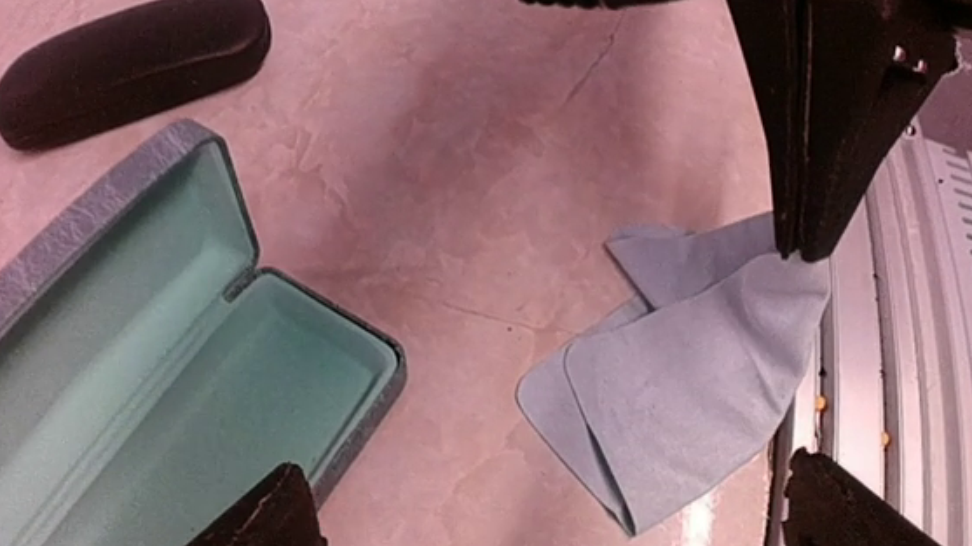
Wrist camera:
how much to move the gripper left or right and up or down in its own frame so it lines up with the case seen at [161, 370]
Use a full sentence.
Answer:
To line the gripper up with the case seen at [161, 370] in its own frame, it should move 0.127 meters left and 0.040 meters down.
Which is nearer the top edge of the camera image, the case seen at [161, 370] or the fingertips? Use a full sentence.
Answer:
The case seen at [161, 370] is nearer the top of the camera image than the fingertips.
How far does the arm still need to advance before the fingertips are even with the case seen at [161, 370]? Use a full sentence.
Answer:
In the gripper's forward direction, the gap from the tips to the case seen at [161, 370] measures 0.065 meters.
